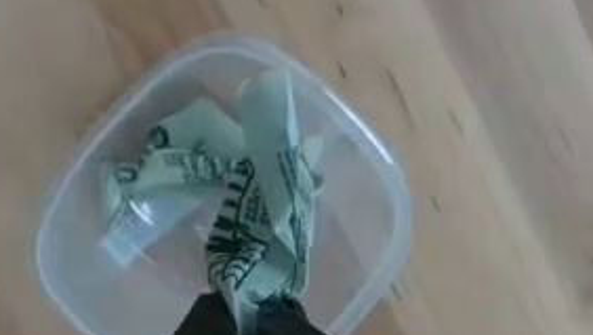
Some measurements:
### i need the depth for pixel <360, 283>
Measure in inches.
9.6 inches.

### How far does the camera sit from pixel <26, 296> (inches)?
8.4 inches.

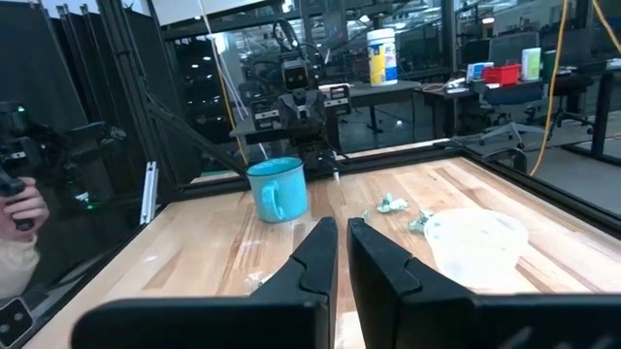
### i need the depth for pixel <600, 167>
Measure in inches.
96.9 inches.

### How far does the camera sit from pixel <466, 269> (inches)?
13.0 inches.

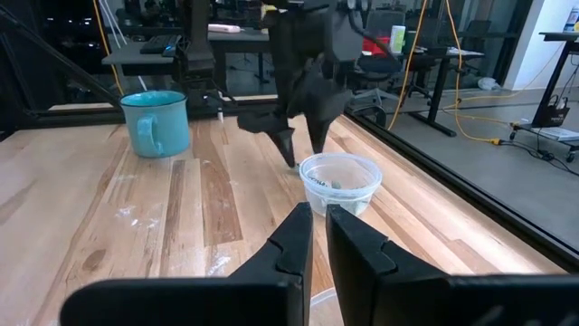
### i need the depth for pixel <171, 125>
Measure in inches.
19.3 inches.

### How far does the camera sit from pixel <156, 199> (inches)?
15.8 inches.

